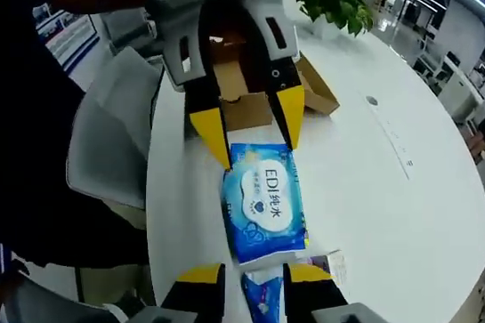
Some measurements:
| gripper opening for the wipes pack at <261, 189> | 0.11 m |
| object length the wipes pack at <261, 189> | 0.17 m |
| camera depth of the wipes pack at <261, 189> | 0.28 m |
